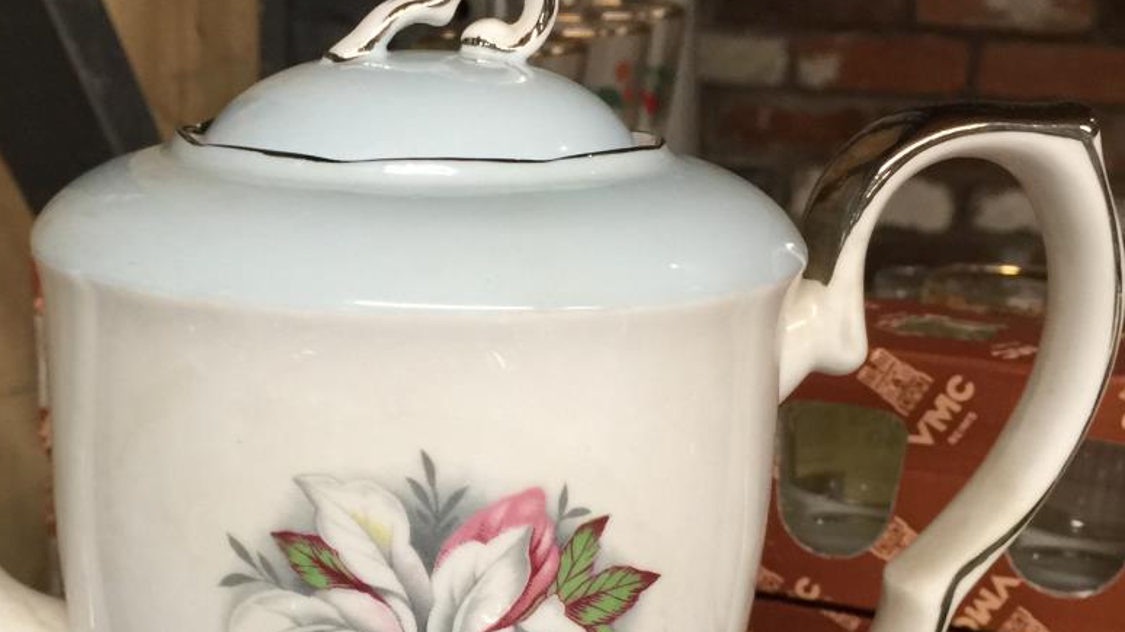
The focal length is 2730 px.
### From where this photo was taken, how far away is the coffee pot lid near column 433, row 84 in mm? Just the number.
399

